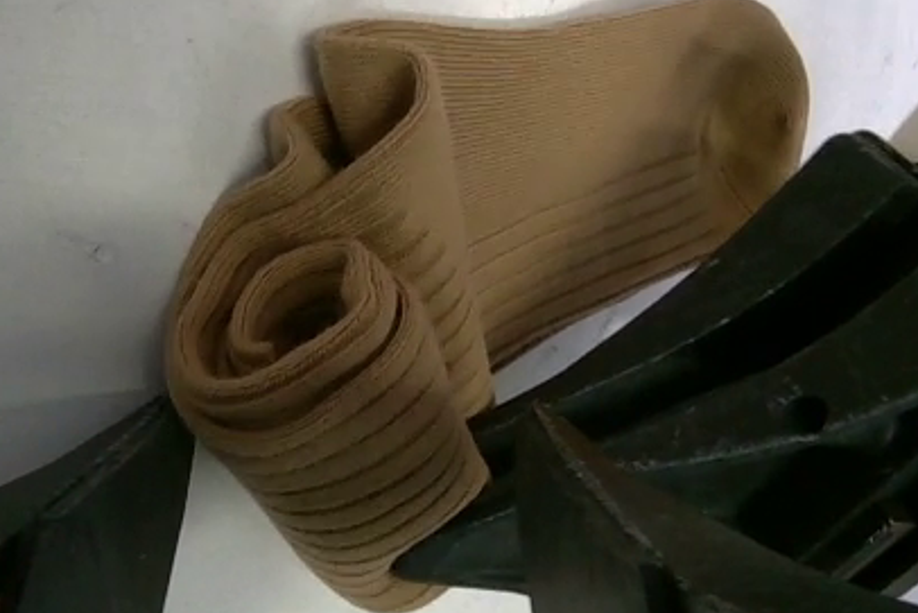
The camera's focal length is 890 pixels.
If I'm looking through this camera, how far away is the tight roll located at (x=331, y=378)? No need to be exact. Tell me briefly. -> Close to 0.14m.
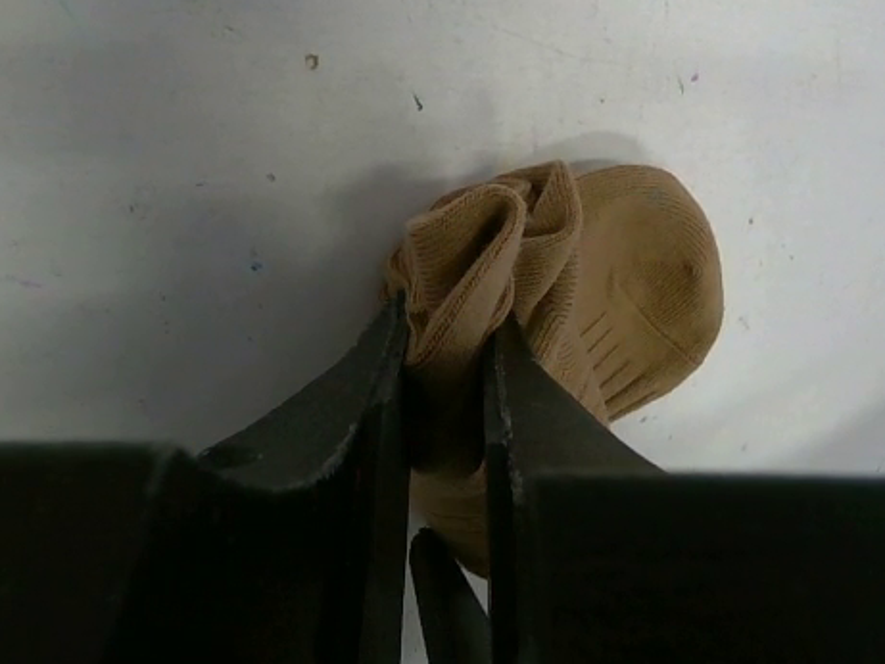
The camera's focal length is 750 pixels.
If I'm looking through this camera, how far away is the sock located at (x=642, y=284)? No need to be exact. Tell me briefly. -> Close to 0.20m.
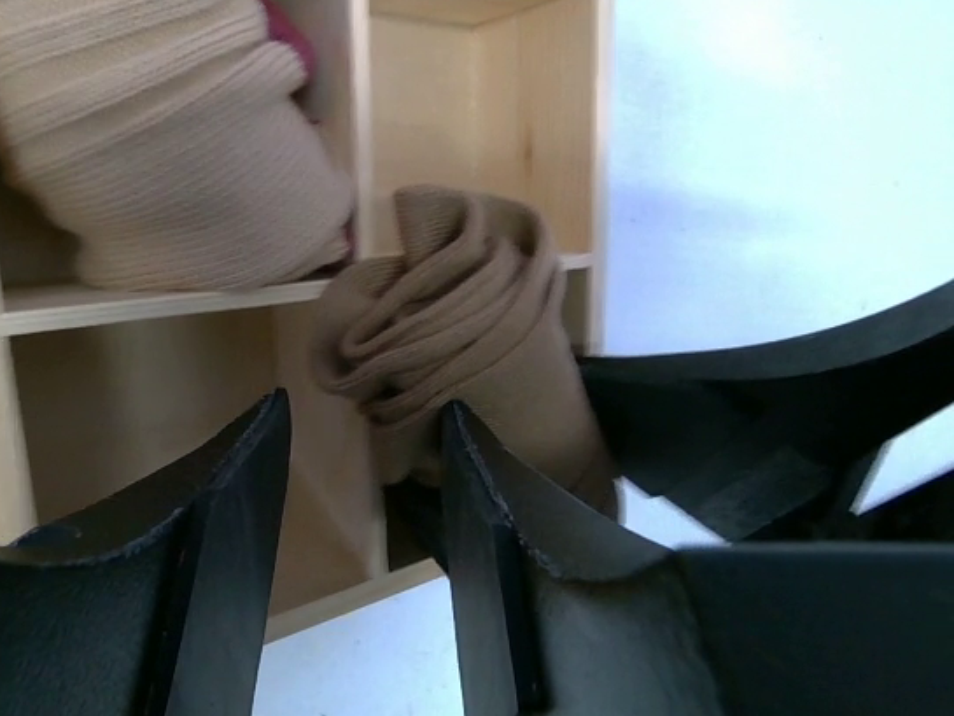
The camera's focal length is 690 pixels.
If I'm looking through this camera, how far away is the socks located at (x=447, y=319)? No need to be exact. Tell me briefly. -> Close to 0.14m.
